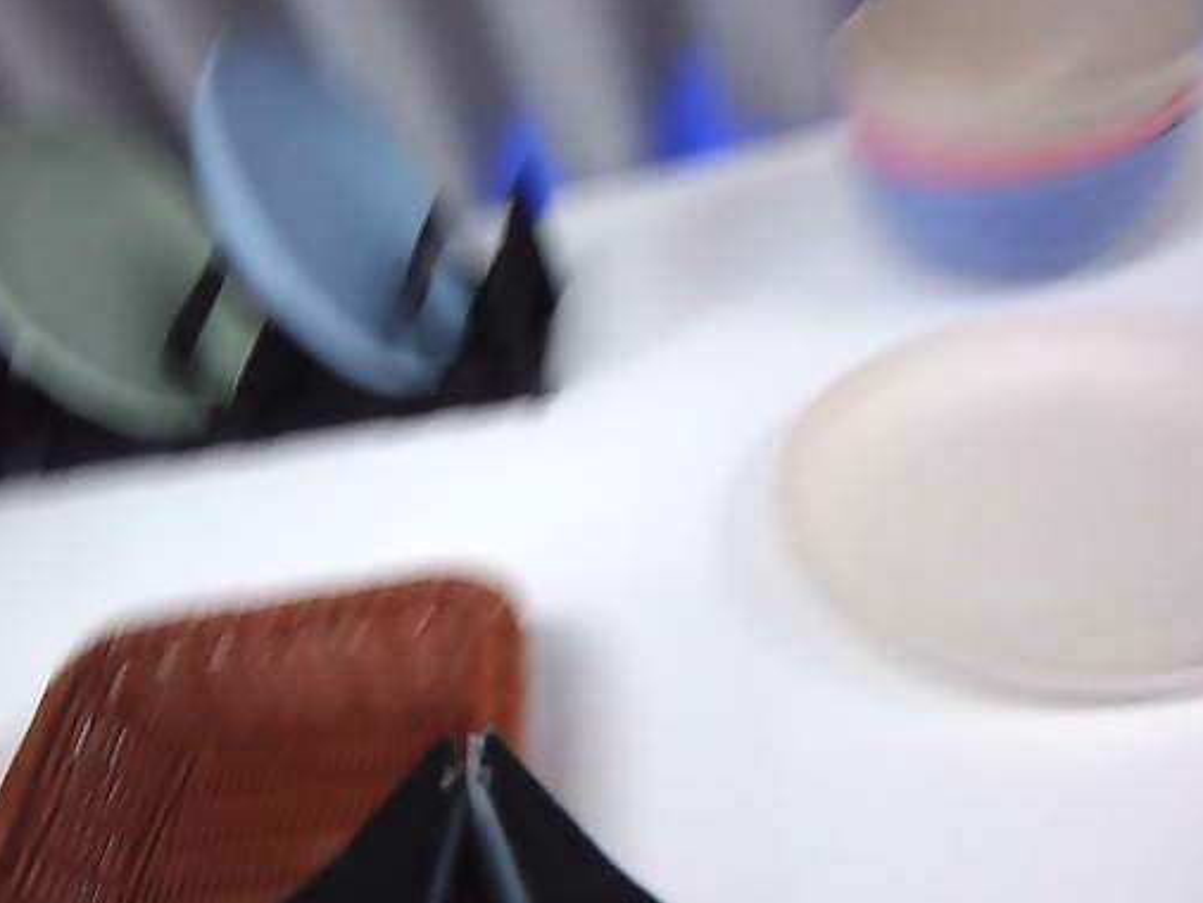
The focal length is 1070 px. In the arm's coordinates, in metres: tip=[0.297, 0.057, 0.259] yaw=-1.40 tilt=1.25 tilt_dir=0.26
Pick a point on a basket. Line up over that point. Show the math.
Basket: at (262, 752)
Spot straight below the gripper: below the picture
Offset right in the picture ≈ -0.147 m
Offset up in the picture ≈ 0.209 m
Picture right, in the arm's axes = (cos(yaw), sin(yaw)) = (cos(-1.40), sin(-1.40)) = (0.170, -0.985)
Picture up, in the arm's axes = (-sin(yaw), cos(yaw)) = (0.985, 0.170)
Move = offset right × picture right + offset up × picture up = -0.147 × (0.170, -0.985) + 0.209 × (0.985, 0.170) = (0.181, 0.180) m
Goal = tip + move = (0.297, 0.057) + (0.181, 0.180) = (0.478, 0.237) m
Length of the move = √(0.181² + 0.180²) = 0.255 m
Lined up to begin with (within 0.02 m)? 0.255 ≥ 0.02, so no
